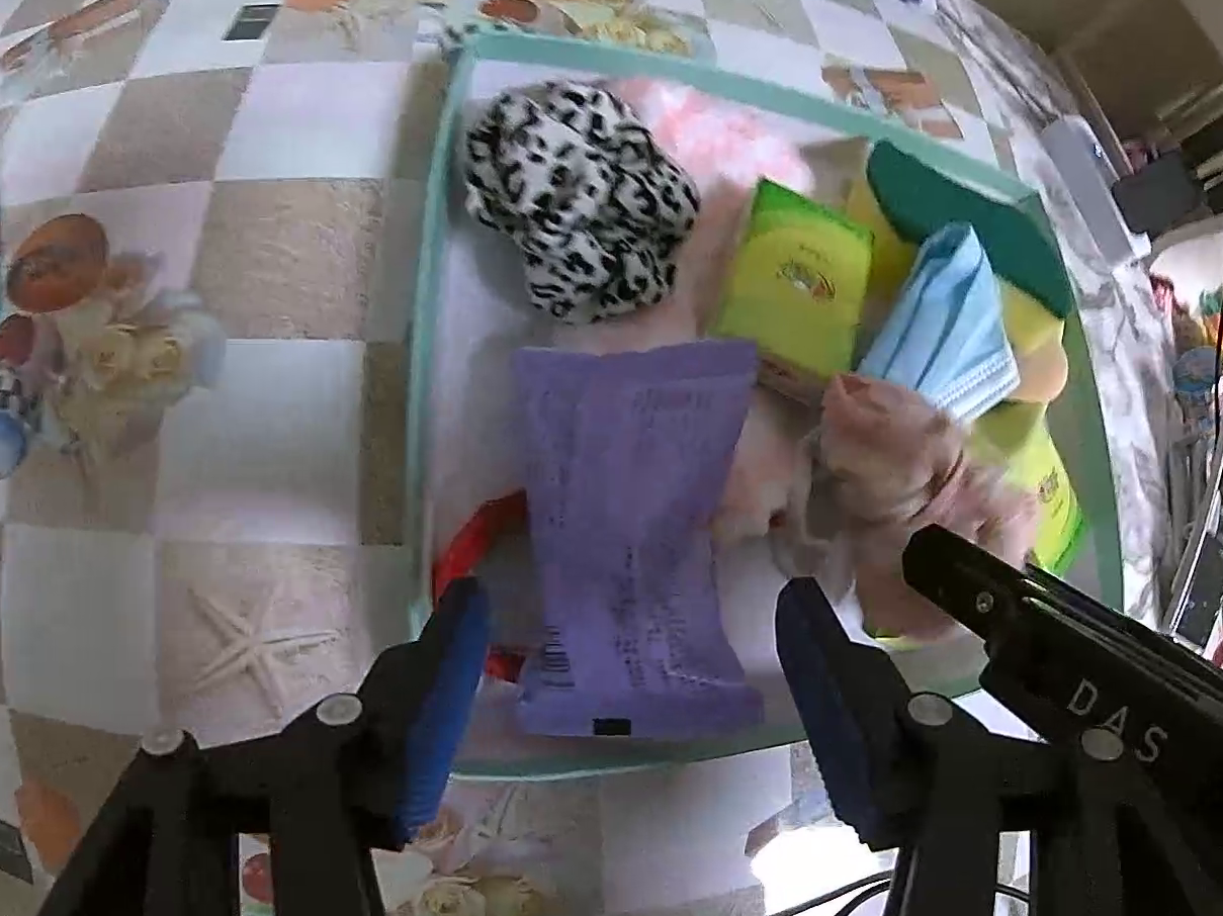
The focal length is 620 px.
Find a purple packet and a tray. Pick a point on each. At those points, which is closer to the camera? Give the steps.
Purple packet: pixel (628, 438), depth ~ 14.0 cm
Tray: pixel (470, 315), depth ~ 18.5 cm
Depths: 14.0 < 18.5
Closer to the camera: purple packet
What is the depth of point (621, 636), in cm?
12.7
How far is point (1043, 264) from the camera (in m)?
0.21
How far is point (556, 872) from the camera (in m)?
0.15
